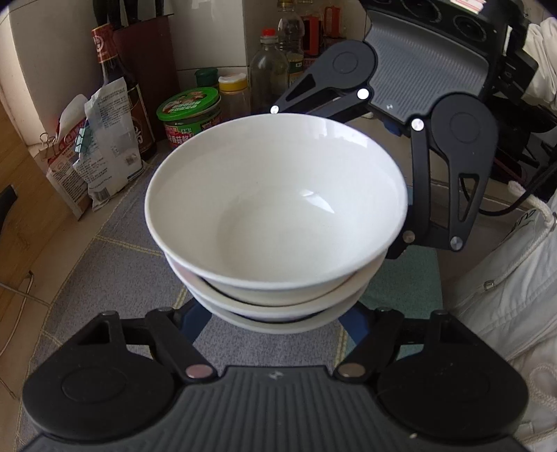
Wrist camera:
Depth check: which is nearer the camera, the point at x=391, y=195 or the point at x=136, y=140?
The point at x=391, y=195
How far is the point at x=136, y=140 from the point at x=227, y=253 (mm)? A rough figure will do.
Approx. 305 millimeters
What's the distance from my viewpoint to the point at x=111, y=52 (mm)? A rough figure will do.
Approx. 245 millimeters
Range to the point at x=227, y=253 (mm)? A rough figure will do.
Approx. 127 millimeters
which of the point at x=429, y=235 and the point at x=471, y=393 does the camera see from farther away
The point at x=429, y=235
